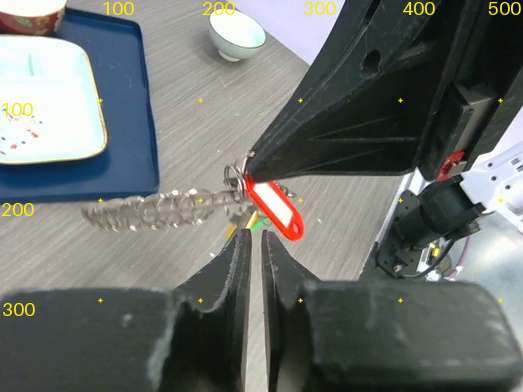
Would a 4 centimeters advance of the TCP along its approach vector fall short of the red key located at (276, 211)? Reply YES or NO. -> NO
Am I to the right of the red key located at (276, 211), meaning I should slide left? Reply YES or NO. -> NO
